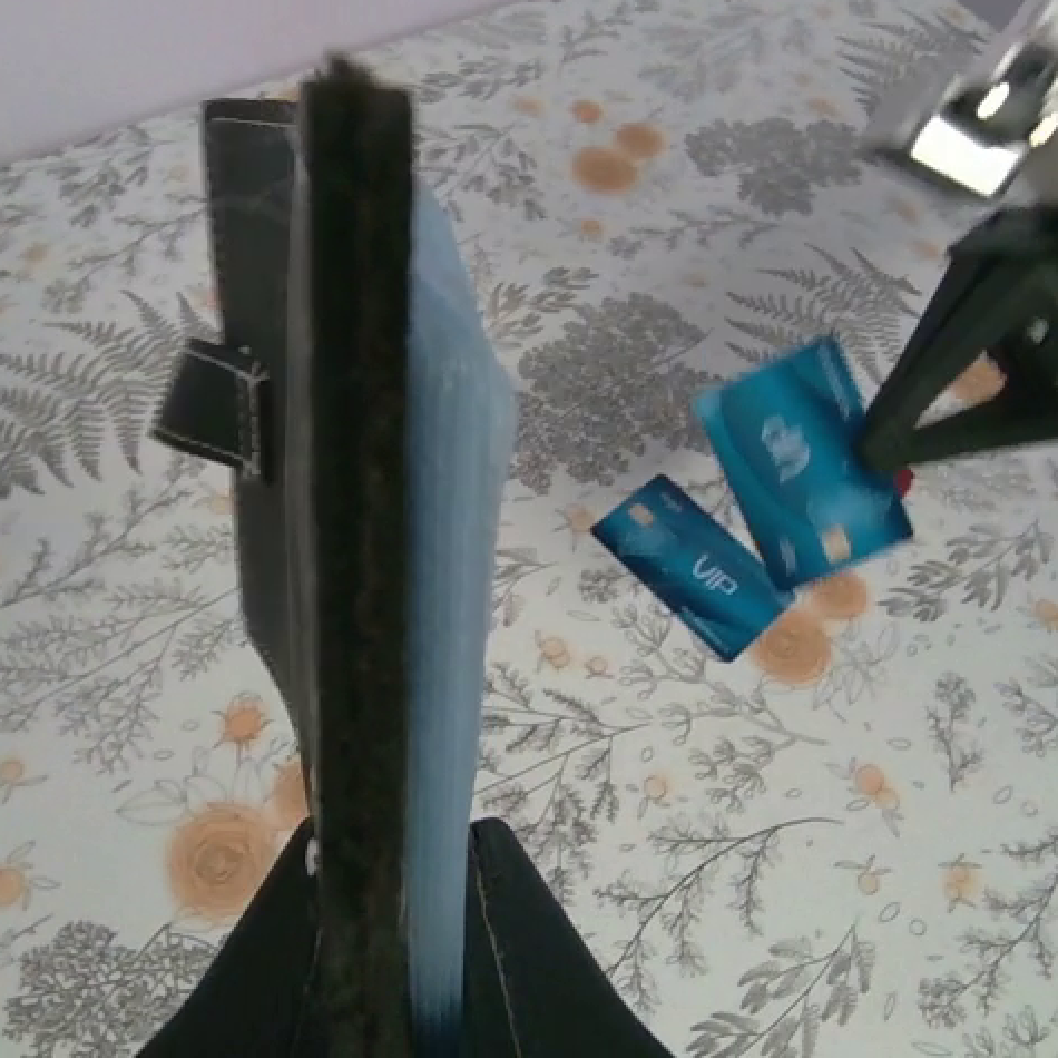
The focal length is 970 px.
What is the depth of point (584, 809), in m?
0.38
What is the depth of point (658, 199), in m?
0.57
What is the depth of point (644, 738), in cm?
39.9
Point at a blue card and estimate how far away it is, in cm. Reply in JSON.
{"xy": [820, 506], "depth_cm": 34.0}
